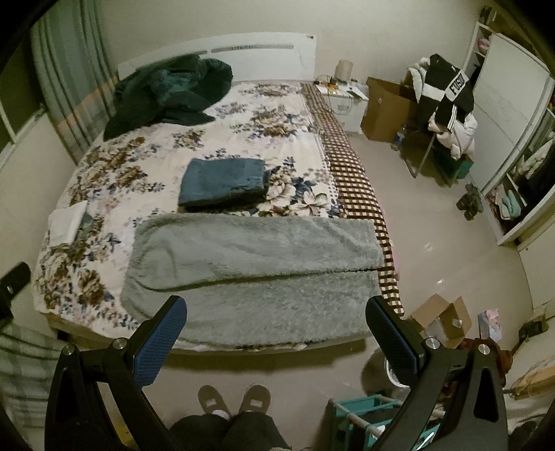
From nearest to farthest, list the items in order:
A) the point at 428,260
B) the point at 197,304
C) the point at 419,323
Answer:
the point at 197,304, the point at 419,323, the point at 428,260

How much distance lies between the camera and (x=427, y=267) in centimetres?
124.5

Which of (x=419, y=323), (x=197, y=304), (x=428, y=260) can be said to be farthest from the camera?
(x=428, y=260)

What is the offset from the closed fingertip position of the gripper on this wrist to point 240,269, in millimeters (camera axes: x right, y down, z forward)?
(-112, 62, 521)

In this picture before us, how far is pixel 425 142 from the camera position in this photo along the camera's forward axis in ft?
5.807

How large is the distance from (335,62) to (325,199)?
5.380 ft

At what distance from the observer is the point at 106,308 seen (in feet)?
1.903

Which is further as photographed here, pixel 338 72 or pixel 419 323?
pixel 338 72

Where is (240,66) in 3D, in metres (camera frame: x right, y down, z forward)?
(-0.309, -1.454, 1.375)

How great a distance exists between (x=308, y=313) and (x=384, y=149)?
193.3 centimetres

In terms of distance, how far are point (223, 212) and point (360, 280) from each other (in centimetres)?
52.5

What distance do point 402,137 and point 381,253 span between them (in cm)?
169.8

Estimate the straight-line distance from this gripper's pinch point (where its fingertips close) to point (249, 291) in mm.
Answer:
531

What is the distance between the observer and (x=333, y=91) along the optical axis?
1.451 metres

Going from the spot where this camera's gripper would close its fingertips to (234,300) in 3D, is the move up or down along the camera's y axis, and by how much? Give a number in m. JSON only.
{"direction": "down", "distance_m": 0.157}

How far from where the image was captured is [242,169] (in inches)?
29.29

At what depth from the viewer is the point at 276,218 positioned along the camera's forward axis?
73.8 centimetres

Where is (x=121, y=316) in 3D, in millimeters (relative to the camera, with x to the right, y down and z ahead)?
(-551, 281, 577)

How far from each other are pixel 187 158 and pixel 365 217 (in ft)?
2.724

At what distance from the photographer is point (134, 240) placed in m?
0.691

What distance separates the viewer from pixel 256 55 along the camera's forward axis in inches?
51.32

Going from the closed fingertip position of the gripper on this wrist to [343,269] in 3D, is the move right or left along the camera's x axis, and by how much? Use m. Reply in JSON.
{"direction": "right", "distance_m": 0.212}

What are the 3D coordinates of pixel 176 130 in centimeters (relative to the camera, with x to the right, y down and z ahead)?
(-58.7, -62.3, 103.5)

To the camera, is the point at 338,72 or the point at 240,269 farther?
the point at 338,72

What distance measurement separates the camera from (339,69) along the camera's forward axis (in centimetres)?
147.3

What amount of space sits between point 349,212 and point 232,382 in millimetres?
967
